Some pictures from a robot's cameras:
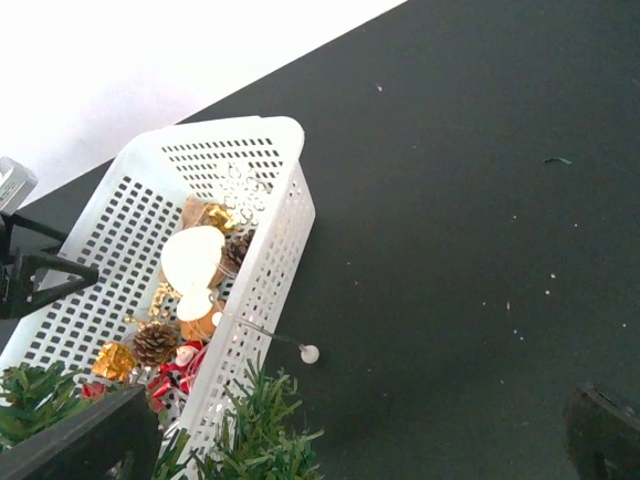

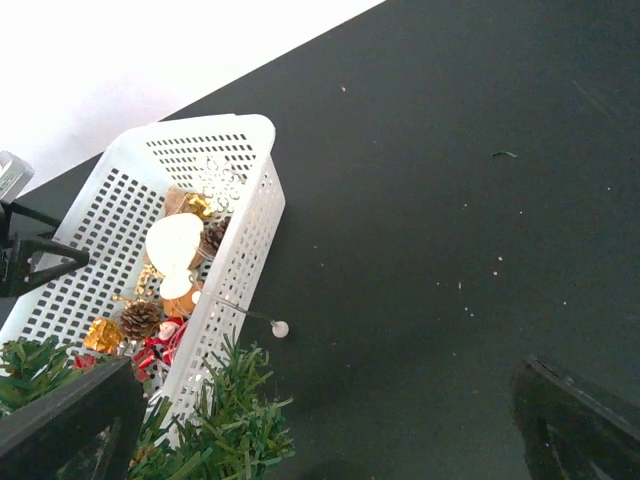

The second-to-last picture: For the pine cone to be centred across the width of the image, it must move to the right.
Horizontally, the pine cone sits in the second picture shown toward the left.
